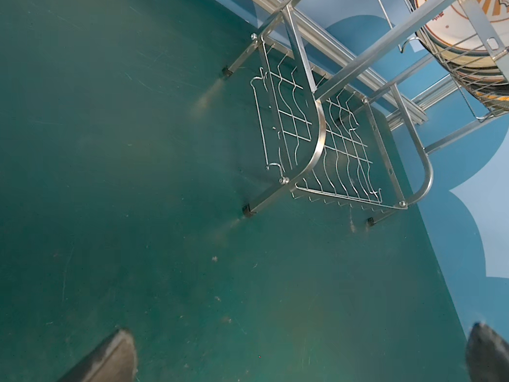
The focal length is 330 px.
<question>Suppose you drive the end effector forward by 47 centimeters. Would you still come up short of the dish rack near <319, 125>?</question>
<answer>no</answer>
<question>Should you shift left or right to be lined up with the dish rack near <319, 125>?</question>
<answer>right</answer>
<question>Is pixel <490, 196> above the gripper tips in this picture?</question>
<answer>yes</answer>
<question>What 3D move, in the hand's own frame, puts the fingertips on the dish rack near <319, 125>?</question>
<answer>right by 2.2 centimeters / down by 5.3 centimeters / forward by 26.6 centimeters</answer>
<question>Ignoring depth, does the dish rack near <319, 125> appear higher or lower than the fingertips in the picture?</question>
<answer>higher</answer>
